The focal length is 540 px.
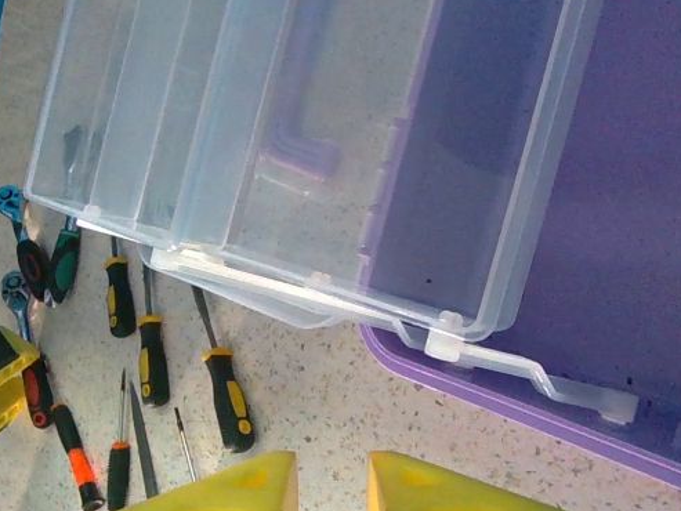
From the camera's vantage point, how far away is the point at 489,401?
0.15 meters

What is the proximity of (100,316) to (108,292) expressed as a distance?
0.04 metres

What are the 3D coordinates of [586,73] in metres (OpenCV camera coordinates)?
(0.099, -0.073, 0.223)

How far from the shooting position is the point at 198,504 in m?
0.07

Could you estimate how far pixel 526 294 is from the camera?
0.22 metres

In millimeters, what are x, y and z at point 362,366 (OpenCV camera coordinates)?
(11, 55, 264)

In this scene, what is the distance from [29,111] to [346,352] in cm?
48.0

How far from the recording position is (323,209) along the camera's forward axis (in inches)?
11.60

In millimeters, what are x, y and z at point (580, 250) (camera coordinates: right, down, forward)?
(93, -2, 212)

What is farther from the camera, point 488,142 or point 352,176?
point 352,176

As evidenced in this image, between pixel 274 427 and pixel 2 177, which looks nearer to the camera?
pixel 274 427

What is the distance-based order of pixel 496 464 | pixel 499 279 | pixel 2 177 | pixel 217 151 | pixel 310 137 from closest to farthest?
pixel 499 279, pixel 217 151, pixel 496 464, pixel 310 137, pixel 2 177

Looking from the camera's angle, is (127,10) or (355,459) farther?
(355,459)

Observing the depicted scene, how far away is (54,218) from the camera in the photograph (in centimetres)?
48.9

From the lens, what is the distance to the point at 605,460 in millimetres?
196

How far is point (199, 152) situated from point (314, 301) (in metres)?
0.06

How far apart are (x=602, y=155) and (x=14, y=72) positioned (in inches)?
24.87

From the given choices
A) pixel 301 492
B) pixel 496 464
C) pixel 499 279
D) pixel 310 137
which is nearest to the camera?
pixel 499 279

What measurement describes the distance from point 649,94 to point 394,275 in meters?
0.12

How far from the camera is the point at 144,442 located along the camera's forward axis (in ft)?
1.17

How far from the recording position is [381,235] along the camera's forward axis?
18.3 cm

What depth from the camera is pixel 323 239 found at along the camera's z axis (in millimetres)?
291

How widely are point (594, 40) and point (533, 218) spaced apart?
0.414ft
